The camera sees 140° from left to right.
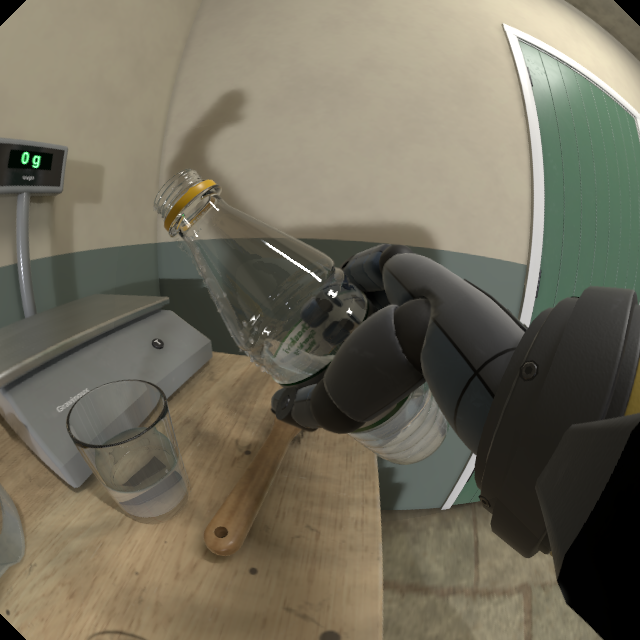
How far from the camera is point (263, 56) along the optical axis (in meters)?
0.50

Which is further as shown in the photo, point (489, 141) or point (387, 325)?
point (489, 141)

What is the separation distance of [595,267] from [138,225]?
60.01 inches

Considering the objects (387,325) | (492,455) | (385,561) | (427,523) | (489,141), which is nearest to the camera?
(492,455)

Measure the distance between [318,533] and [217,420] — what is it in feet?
0.56

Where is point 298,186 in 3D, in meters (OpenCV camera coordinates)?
(-0.056, -0.348, 0.621)

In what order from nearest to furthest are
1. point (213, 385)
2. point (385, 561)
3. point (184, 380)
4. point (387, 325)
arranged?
point (387, 325) < point (184, 380) < point (213, 385) < point (385, 561)

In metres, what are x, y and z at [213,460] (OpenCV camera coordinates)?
(-0.101, 0.133, 0.209)

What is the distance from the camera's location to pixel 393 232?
630mm

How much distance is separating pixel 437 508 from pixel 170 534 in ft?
4.15

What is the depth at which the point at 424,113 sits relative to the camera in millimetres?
516

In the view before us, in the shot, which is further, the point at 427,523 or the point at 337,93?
the point at 427,523

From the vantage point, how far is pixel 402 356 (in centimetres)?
6.9

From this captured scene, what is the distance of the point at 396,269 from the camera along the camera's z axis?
93 millimetres

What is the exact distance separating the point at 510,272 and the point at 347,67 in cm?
75.8

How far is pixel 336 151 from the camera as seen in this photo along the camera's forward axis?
0.58 meters

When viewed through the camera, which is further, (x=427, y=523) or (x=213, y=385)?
(x=427, y=523)

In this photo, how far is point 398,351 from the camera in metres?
0.07

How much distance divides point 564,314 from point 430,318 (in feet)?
0.12

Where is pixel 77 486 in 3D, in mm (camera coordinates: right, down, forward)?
(-207, 142, 120)

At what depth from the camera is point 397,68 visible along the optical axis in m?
0.48

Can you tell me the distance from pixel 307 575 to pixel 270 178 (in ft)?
2.48

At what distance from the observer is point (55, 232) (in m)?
0.33
